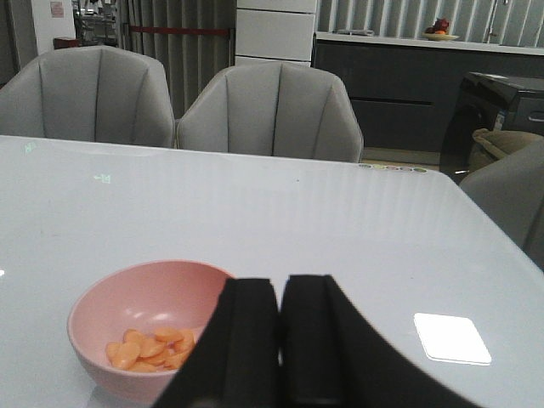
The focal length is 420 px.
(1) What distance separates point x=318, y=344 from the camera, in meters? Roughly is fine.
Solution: I'd estimate 0.09 meters.
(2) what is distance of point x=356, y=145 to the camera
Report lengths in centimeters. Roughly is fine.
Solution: Depth: 102 centimeters.
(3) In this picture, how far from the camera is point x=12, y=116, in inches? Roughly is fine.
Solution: Roughly 43 inches.
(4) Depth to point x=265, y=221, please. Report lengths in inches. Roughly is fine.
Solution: It's about 24 inches away.
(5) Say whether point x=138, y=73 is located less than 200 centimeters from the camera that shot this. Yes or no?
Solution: Yes
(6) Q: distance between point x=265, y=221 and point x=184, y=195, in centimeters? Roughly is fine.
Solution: 15 centimeters
